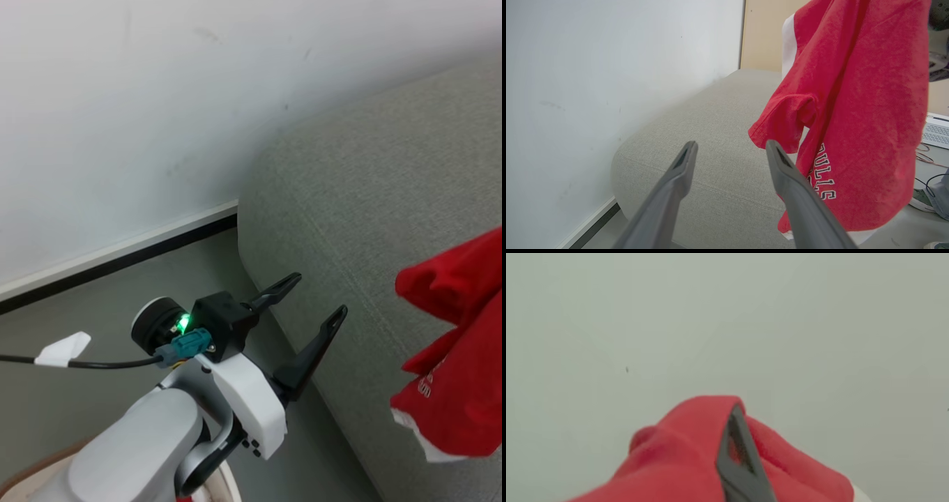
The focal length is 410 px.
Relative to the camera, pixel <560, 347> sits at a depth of 59 centimetres.
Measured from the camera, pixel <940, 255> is 65 centimetres away.
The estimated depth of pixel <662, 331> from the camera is 61 centimetres.
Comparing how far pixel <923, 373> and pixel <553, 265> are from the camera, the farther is pixel <923, 373>.
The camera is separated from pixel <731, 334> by 62 centimetres.
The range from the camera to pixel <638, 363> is 61 centimetres.
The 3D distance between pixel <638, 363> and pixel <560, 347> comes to 12 centimetres.
